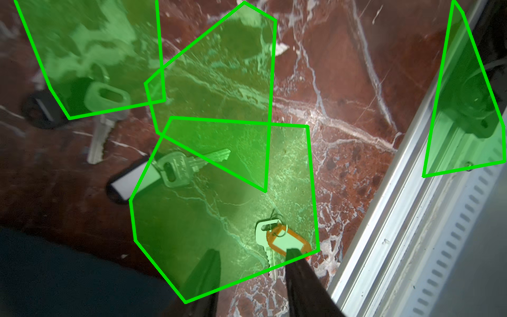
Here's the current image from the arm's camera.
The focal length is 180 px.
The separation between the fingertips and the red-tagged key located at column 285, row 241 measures 3 in.
